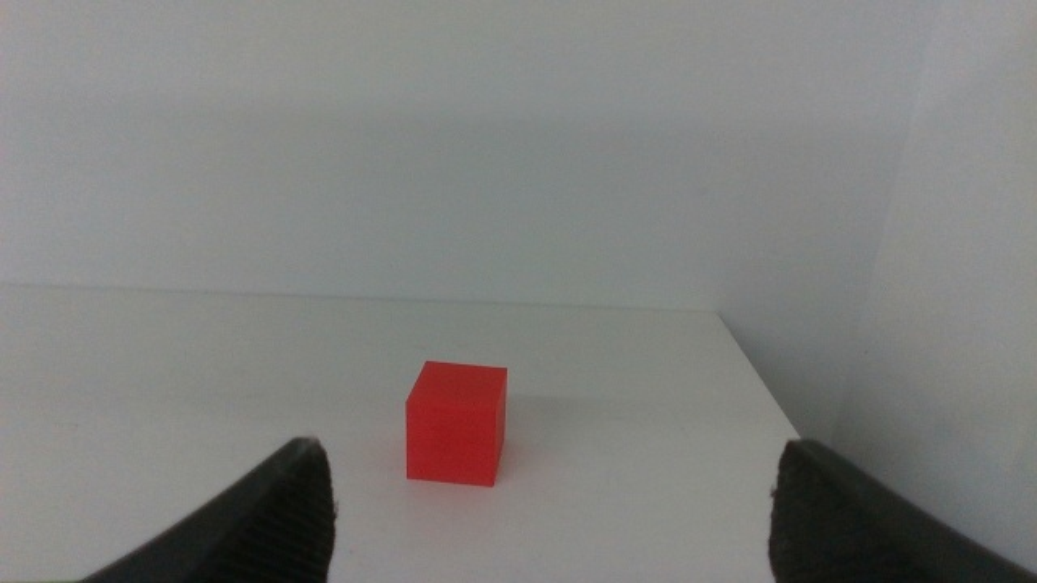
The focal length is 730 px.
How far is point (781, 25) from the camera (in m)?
0.580
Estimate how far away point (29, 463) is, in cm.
39.6
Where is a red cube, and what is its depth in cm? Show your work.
Position in the image: (457, 423)
Opposite edges: (449, 484), (460, 363)
Size in pixels = √((460 − 449)² + (484 − 363)²) = 121 px
Physical size ≈ 7.0 cm
Depth = focal length × physical size / size in pixels = 730 × 7.0 / 121 = 42.2 cm
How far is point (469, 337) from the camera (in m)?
0.587
